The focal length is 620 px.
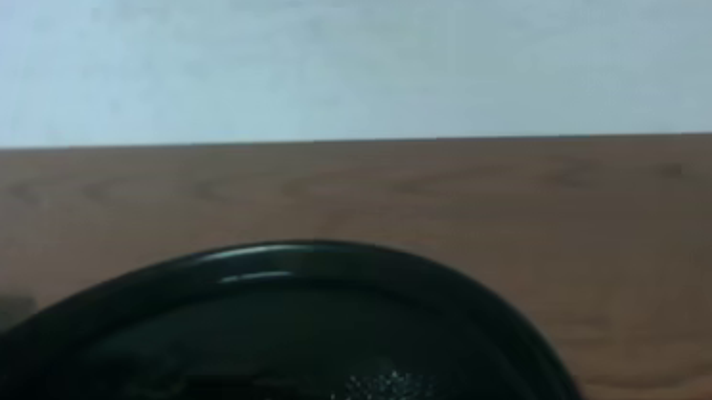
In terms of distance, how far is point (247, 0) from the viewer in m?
0.60

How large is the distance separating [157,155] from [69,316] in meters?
0.29

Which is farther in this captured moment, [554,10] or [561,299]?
[554,10]

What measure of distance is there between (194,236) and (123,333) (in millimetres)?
121

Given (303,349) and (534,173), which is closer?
(303,349)

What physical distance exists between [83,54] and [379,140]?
31.5cm

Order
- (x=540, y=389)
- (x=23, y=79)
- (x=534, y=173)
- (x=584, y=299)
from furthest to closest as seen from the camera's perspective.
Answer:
(x=23, y=79)
(x=534, y=173)
(x=584, y=299)
(x=540, y=389)

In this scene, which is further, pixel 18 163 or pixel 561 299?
pixel 18 163

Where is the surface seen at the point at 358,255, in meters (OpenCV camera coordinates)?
(0.003, 0.037, 0.419)

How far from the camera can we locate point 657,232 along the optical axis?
42.3cm

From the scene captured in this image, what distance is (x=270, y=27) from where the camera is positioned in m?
0.61

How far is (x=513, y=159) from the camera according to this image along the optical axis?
559 millimetres

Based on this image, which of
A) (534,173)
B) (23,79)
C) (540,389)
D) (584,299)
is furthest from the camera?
(23,79)

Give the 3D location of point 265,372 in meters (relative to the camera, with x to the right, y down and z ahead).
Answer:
(-0.050, 0.097, 0.354)

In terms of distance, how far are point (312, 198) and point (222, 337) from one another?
0.603 feet

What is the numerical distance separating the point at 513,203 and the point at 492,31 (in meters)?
0.17

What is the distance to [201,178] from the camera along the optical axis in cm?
60.8

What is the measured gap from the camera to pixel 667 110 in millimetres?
561

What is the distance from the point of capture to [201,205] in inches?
21.98

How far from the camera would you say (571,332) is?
347 millimetres

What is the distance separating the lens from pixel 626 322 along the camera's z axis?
34.6 cm

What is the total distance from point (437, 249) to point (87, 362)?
9.20 inches

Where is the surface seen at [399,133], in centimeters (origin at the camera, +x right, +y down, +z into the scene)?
(4.5, -6.7, 62.6)
